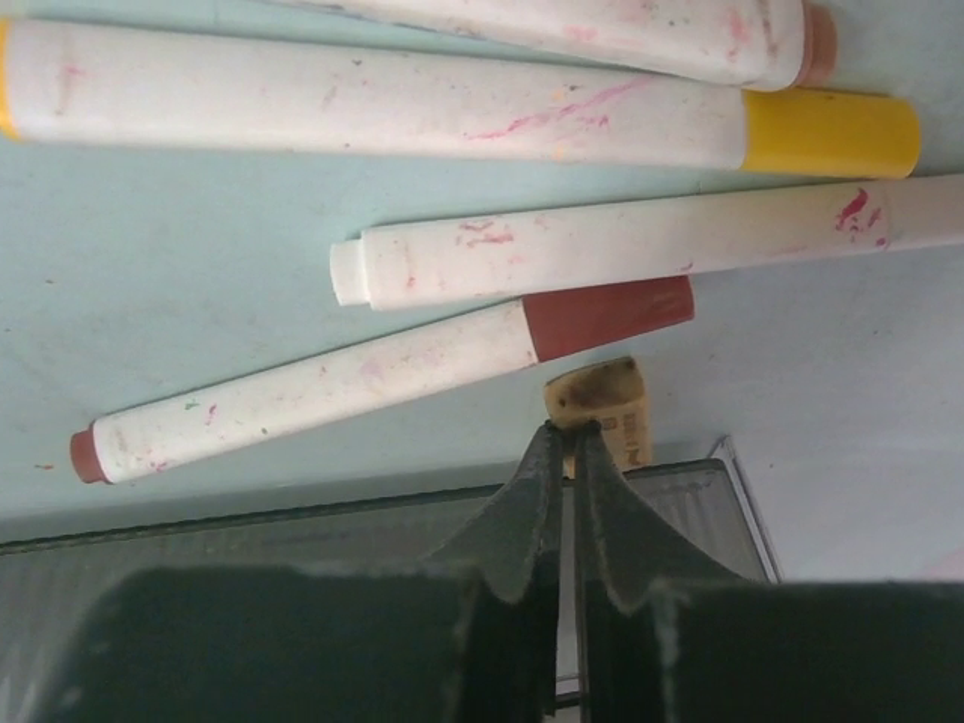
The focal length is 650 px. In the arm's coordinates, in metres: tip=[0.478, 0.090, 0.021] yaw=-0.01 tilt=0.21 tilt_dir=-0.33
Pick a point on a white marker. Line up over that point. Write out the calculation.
White marker: at (509, 255)
Spot straight below the gripper: (559, 399)
Offset right in the image ≈ -0.010 m
Offset up in the image ≈ 0.058 m
Image right, in the arm's axes = (cos(yaw), sin(yaw)) = (cos(-0.01), sin(-0.01)) = (1.000, -0.010)
Image up, in the arm's axes = (-sin(yaw), cos(yaw)) = (0.010, 1.000)
Move = offset right · image right + offset up · image up = -0.010 · (1.000, -0.010) + 0.058 · (0.010, 1.000) = (-0.009, 0.058) m
Goal = tip + move = (0.478, 0.090) + (-0.009, 0.058) = (0.469, 0.148) m
Length of the move = √((-0.009)² + 0.058²) = 0.059 m
Lined up before moving (within 0.02 m)? 0.059 ≥ 0.02, so no
